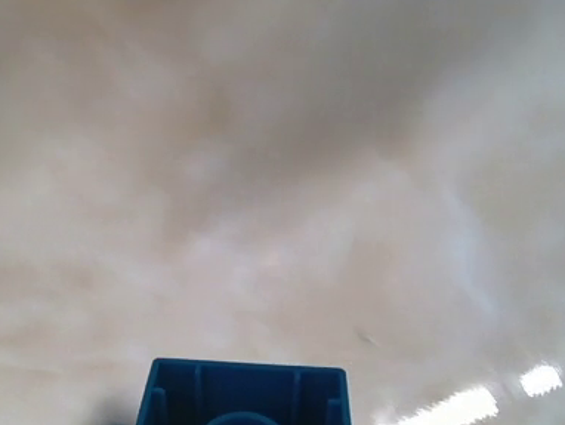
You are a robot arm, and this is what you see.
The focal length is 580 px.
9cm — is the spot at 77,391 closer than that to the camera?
No
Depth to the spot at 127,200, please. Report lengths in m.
0.177m
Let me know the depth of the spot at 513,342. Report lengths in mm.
168mm
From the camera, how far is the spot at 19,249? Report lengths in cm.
18.5cm
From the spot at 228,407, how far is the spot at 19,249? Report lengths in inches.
4.7in
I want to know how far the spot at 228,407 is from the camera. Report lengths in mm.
95mm
